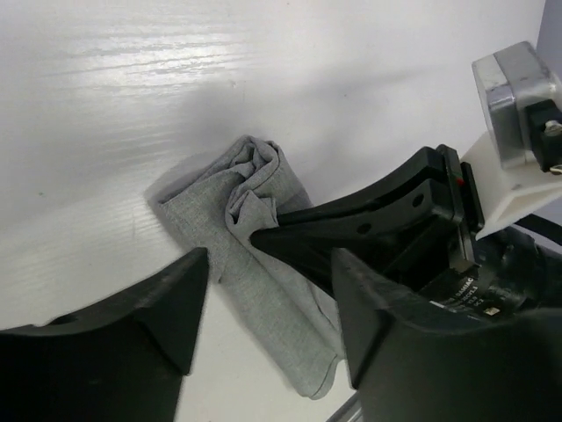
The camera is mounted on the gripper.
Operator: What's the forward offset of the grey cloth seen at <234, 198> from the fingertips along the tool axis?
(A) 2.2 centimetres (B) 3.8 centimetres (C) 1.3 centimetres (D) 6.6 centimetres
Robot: (D) 6.6 centimetres
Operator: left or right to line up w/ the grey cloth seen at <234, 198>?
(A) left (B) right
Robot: (A) left
